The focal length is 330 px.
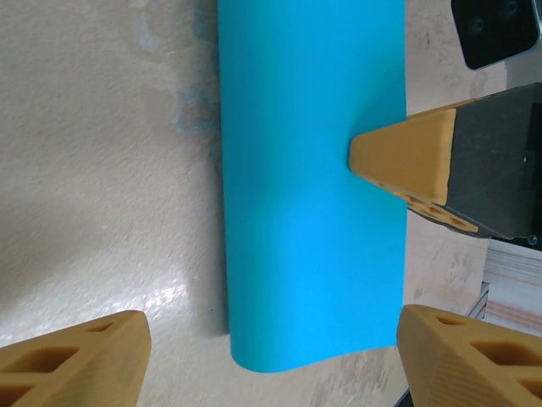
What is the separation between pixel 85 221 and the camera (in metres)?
0.111

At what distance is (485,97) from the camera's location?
121 mm

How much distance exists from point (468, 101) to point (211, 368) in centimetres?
16.5

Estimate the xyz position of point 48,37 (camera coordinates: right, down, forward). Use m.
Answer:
(-0.064, -0.048, 0.096)

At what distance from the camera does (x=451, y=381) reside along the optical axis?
68 millimetres

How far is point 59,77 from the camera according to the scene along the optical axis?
9.9cm

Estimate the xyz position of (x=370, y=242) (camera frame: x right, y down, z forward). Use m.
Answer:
(0.046, 0.018, 0.148)

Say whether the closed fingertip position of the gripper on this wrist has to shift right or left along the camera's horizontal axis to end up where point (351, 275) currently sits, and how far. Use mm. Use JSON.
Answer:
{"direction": "right", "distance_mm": 36}

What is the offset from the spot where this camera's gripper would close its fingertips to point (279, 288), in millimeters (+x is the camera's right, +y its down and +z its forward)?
(4, 2, 42)

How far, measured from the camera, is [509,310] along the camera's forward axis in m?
0.630

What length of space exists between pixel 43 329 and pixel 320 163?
0.114 metres

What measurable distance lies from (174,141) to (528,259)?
2.272 feet

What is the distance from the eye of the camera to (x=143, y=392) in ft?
0.453

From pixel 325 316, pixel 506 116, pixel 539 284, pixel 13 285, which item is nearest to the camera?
pixel 13 285

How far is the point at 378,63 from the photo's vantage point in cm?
13.7

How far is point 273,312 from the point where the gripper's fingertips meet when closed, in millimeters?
45

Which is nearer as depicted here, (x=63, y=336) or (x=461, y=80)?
(x=63, y=336)

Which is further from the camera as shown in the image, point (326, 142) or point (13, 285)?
point (326, 142)

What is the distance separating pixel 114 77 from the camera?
0.362 feet

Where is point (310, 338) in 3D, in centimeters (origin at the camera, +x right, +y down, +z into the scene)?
(1.9, 6.0, 14.3)

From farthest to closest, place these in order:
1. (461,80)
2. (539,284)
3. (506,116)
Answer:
(539,284)
(461,80)
(506,116)

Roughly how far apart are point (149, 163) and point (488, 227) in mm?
132

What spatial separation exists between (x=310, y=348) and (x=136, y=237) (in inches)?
3.44

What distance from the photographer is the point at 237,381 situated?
178mm

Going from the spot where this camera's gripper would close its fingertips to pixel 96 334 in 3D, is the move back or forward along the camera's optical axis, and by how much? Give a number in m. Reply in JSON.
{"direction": "back", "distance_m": 0.018}
